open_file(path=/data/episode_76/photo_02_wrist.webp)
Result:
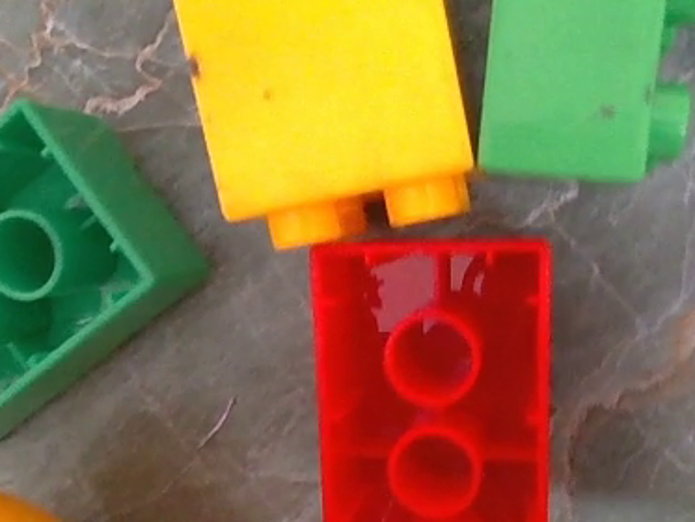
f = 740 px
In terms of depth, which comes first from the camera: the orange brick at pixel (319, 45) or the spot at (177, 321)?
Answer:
orange brick at pixel (319, 45)
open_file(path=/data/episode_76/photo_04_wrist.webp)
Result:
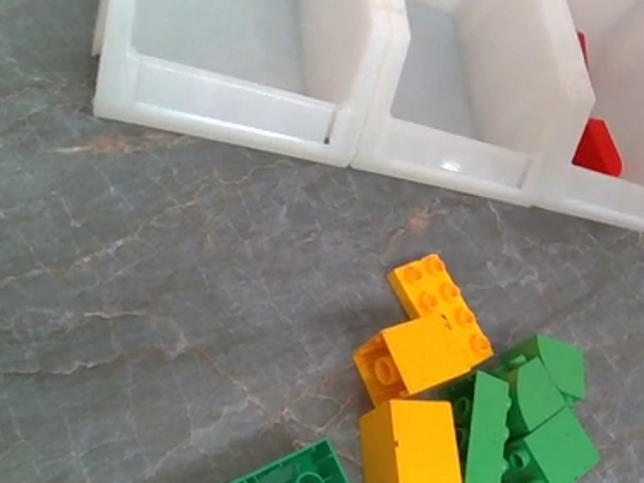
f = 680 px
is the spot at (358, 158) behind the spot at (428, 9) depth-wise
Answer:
no
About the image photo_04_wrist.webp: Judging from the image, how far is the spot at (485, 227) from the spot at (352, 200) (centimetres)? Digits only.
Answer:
9.0
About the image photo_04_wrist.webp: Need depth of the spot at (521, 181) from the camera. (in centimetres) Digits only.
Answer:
38.4
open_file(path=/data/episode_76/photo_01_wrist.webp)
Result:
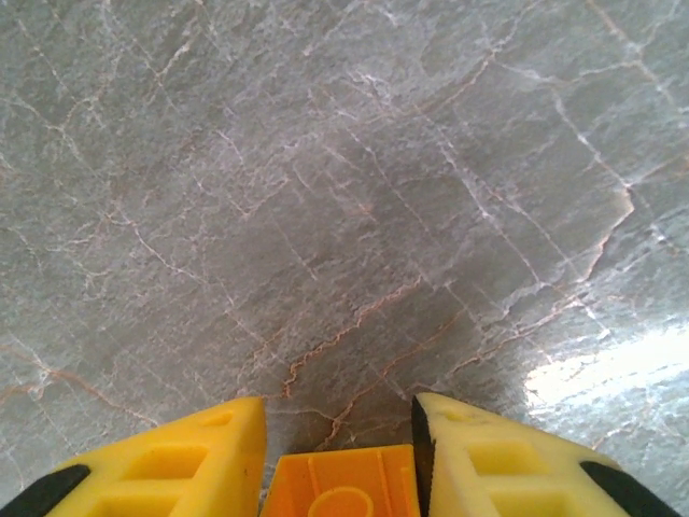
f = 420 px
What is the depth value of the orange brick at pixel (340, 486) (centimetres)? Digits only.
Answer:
9.1
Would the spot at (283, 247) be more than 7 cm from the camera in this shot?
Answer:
yes
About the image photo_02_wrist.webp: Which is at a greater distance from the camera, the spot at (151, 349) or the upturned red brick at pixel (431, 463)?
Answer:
spot at (151, 349)
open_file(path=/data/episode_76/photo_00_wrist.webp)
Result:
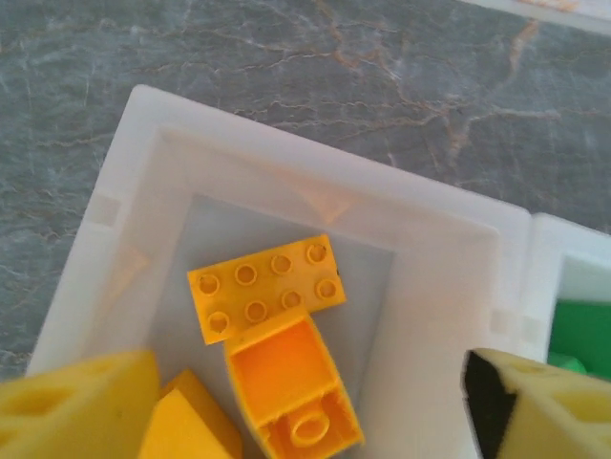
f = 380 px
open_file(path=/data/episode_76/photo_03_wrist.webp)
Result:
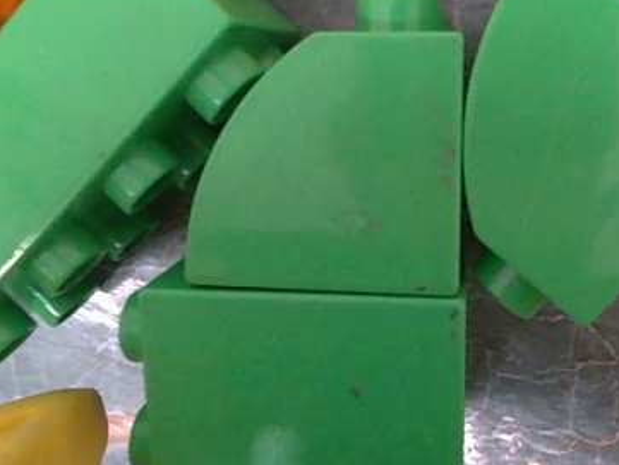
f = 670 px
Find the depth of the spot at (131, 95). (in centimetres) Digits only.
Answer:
7.6
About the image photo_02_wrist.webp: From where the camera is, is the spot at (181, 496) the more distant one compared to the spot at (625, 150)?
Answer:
yes
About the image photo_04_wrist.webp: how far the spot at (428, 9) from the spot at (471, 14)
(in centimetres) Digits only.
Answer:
3.4
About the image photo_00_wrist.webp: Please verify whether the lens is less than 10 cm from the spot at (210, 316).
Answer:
no
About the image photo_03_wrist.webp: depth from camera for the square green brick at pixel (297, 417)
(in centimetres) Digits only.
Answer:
8.1
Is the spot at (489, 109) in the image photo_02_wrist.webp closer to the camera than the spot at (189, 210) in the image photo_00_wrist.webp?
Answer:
yes
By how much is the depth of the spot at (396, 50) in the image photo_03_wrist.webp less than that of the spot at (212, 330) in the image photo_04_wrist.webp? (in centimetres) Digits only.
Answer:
23.5
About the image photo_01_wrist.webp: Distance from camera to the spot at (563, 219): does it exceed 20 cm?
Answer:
no
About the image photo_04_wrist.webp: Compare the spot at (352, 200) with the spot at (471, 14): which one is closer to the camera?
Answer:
spot at (352, 200)
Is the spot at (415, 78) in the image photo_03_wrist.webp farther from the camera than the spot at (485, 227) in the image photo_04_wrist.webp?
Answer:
no
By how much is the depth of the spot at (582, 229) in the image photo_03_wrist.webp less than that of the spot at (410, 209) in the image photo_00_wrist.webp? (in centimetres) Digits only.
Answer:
4.0
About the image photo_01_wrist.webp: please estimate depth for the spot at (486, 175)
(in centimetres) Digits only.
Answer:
8.2
